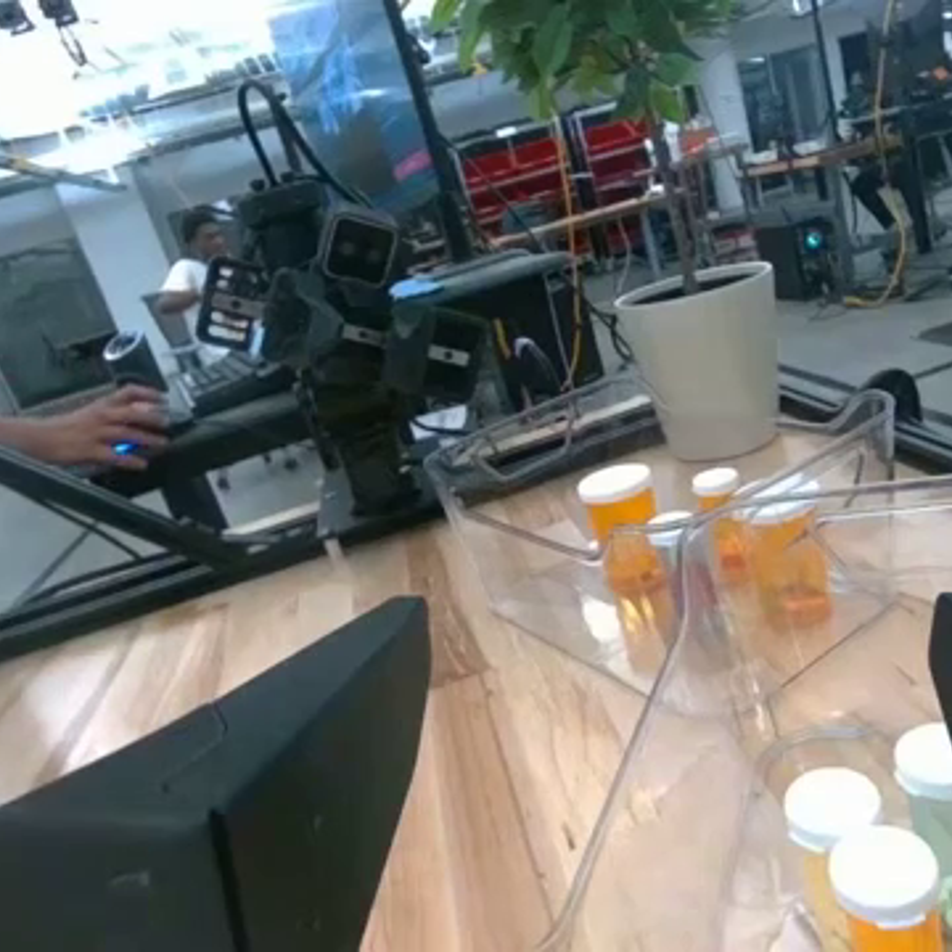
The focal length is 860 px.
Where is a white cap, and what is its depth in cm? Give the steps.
Position in the image: (831, 802)
Endpoints: (788, 828), (870, 780)
Span in pixels = sqrt((870 - 788)^2 + (828 - 780)^2) = 95 px
True span ≈ 2.9 cm
Depth = focal length * true span / span in pixels = 860 * 2.9 / 95 = 26.3 cm
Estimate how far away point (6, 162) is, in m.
4.076
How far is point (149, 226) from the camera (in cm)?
442.5
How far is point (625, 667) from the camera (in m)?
0.456
